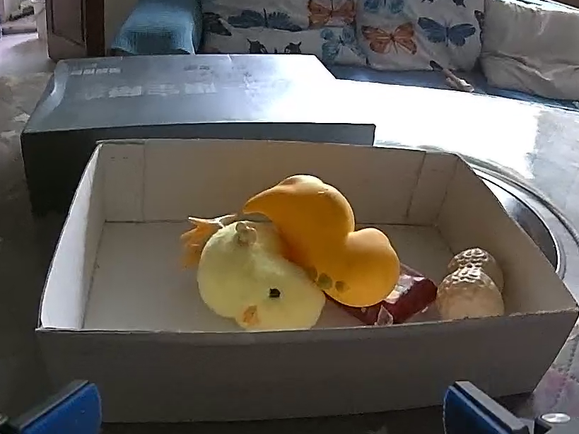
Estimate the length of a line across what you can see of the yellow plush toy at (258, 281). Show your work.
Physical size ≈ 5.2 cm
Edge pixels: (216, 313), (288, 260)
Apparent size = √((288 - 216)² + (313 - 260)²) = 89 px
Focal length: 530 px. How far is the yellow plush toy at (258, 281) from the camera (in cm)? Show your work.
Depth = focal length × physical size / apparent size = 530 × 5.2 / 89 = 31.0 cm
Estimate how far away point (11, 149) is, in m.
0.481
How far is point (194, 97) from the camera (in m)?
0.430
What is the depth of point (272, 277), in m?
0.286
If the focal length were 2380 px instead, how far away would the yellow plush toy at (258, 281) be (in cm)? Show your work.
Depth = focal length × physical size / apparent size = 2380 × 5.2 / 89 = 139.1 cm
